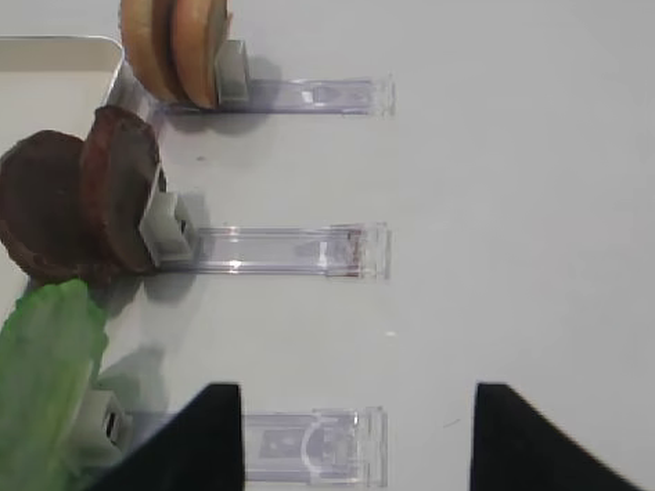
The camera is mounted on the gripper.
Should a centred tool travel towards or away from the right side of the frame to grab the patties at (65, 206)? Away from
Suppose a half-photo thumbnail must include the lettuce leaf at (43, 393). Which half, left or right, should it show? Left
